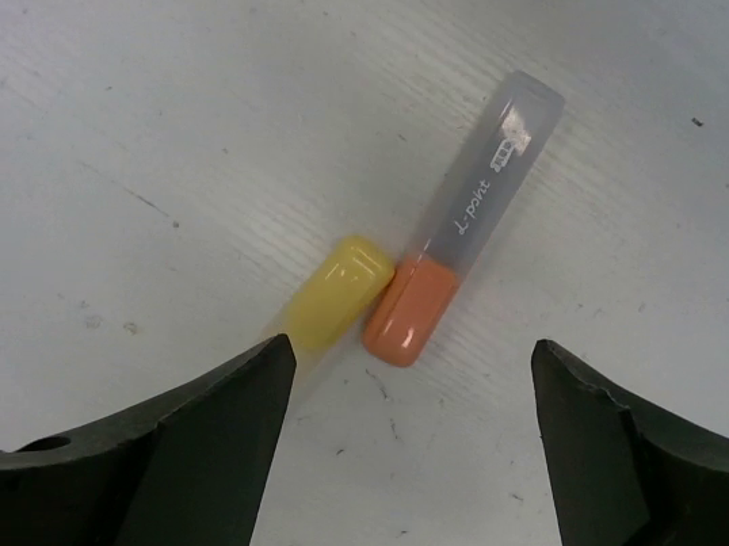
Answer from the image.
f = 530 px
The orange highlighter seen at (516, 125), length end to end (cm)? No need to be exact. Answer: 12 centimeters.
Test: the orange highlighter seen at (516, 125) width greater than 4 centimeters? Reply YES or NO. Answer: NO.
